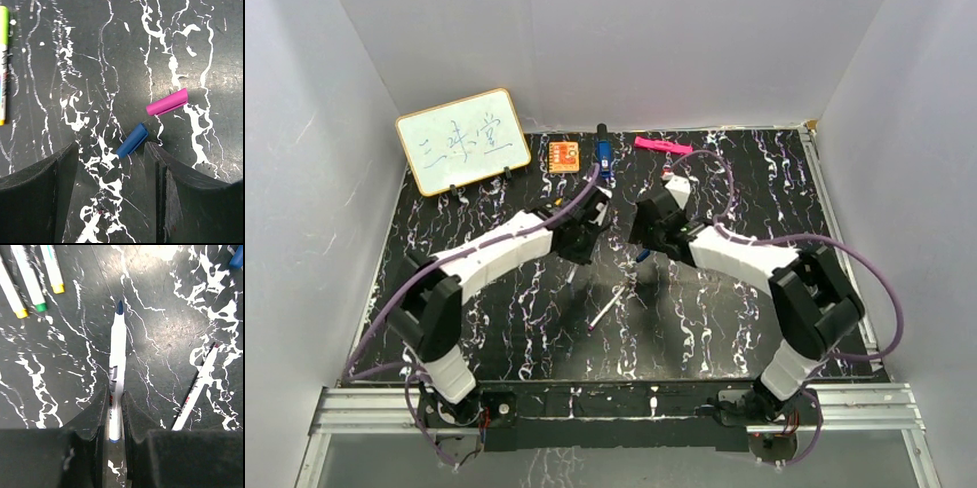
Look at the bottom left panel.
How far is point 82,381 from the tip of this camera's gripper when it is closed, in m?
0.095

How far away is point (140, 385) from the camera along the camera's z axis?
0.767ft

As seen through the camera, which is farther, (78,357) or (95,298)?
(78,357)

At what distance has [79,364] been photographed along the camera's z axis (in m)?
0.226

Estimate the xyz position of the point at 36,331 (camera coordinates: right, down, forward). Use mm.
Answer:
(-92, -38, 212)

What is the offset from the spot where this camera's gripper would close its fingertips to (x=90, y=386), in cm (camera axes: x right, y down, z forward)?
(-3.3, 0.4, 8.8)

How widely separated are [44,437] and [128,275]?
0.605 feet

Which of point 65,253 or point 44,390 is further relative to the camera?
point 44,390

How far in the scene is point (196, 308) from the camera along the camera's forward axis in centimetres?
19.8

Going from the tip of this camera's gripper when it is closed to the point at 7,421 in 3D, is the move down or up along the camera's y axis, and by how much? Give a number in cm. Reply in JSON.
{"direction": "down", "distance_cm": 5.4}

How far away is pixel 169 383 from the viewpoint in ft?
0.760

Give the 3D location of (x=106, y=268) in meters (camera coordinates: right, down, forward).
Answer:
(-0.014, -0.092, 0.186)

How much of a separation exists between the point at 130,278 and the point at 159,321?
0.050 metres

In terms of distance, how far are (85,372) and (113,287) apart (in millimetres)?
97

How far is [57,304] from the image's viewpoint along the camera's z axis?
0.659 feet

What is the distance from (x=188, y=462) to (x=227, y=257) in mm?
205

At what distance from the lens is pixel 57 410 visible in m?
0.252

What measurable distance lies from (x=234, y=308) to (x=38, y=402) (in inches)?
9.64

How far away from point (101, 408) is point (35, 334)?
150 millimetres

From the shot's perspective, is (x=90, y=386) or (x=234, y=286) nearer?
(x=234, y=286)

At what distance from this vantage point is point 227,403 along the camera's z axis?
23.9 cm

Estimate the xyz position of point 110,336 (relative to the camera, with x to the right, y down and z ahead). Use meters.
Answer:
(-0.012, -0.031, 0.212)

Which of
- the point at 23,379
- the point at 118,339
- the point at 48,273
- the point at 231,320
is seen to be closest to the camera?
the point at 118,339

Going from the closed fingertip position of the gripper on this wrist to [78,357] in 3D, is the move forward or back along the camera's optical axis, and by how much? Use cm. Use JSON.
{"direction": "forward", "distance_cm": 7.4}

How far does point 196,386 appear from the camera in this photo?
0.222 m

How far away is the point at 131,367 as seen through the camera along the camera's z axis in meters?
0.225

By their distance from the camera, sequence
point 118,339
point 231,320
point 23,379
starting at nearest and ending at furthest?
point 118,339 → point 231,320 → point 23,379
